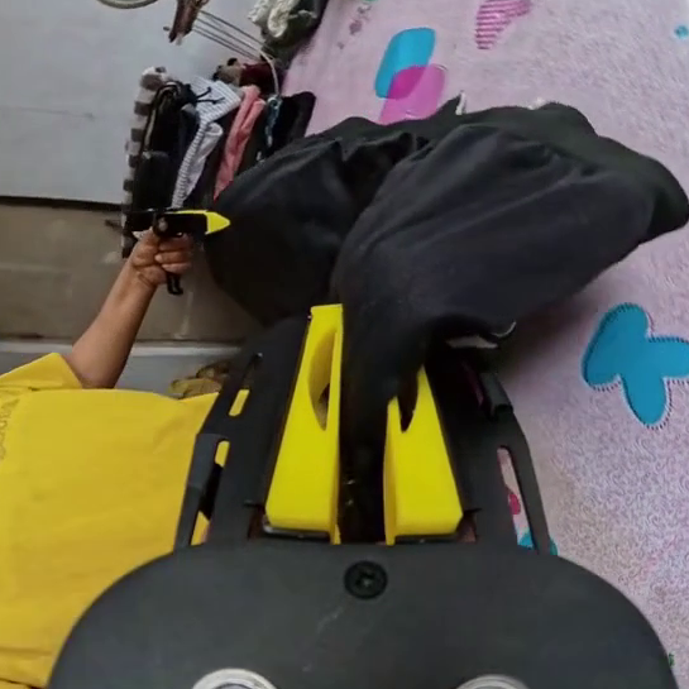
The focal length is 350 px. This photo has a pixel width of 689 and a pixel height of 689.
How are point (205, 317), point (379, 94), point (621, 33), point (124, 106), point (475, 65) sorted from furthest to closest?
point (205, 317) → point (124, 106) → point (379, 94) → point (475, 65) → point (621, 33)

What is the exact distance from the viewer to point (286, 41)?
72.5 cm

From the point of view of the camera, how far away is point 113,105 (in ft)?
3.644

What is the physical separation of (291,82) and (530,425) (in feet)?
3.106

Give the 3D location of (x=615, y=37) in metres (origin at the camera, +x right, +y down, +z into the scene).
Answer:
(0.223, -0.244, 0.161)

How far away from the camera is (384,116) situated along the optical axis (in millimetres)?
433

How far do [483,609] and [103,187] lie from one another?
186.5 centimetres

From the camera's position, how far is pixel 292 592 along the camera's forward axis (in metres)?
0.046

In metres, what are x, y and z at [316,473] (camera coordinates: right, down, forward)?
(-0.006, 0.026, 0.068)

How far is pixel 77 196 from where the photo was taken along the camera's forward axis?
4.181ft

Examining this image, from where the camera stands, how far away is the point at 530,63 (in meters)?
0.235

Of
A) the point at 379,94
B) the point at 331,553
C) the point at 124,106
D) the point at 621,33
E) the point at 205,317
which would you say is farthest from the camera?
the point at 205,317

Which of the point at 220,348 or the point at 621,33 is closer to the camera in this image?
the point at 621,33

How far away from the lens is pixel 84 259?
4.881 feet

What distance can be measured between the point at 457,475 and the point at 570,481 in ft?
0.800

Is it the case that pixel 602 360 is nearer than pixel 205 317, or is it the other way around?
pixel 602 360

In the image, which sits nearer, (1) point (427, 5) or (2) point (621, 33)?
(2) point (621, 33)

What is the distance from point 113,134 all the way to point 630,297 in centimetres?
181.7

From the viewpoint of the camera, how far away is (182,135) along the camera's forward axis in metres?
0.550

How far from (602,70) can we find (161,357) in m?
2.373

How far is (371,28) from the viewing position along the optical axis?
457 millimetres

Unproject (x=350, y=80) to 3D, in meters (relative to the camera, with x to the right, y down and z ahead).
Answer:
(0.007, -0.464, 0.513)

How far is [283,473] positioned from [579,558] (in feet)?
0.956
